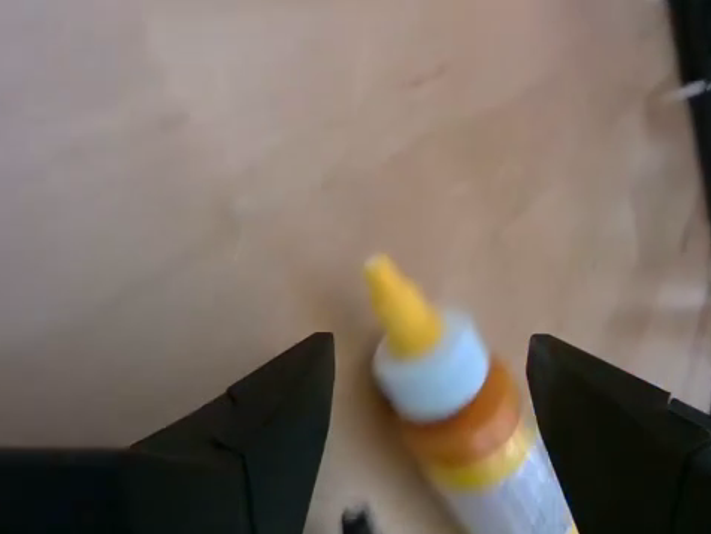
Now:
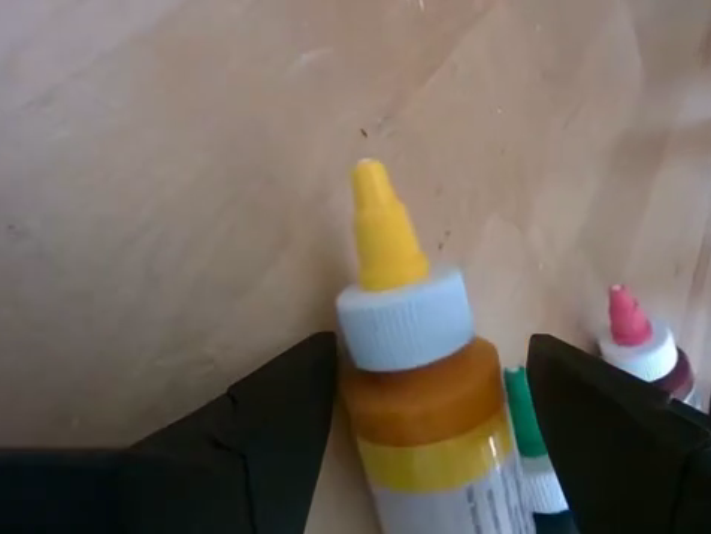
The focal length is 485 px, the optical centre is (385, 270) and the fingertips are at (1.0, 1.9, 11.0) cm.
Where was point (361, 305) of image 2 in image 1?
[399, 374]
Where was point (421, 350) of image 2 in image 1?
[453, 398]
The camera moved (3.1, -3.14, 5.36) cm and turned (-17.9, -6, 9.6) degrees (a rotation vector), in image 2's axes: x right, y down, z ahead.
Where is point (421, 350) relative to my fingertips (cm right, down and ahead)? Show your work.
In image 1: (453, 398)
Lens distortion: small
With the camera's turn undone = (453, 398) rotated by (17.9, 6, -9.6) degrees = (511, 228)
Disparity in y = 228 - 350 = -122 px
Pixels from centre = 228 - 270 = -42 px
Depth = (focal length · move down - pixels from centre · move ahead) / disparity = (485 · (-3.14) - (-42) · 5.36) / (-122) = (-1522.9 - (-225.12)) / (-122) = -1297.78 / (-122) = 10.6 cm
Right of the camera = (x - centre x) · depth / focal length = (421 - 385) · 10.6 / 485 = 0.8 cm
Down from the camera = (y - centre y) · depth / focal length = (350 - 270) · 10.6 / 485 = 1.7 cm
Offset = (right, down, depth) - fingertips = (0.8, 1.7, 10.6) - (1.0, 1.9, 11.0) = (-0.2, -0.2, -0.4) cm
Between the fingers? yes
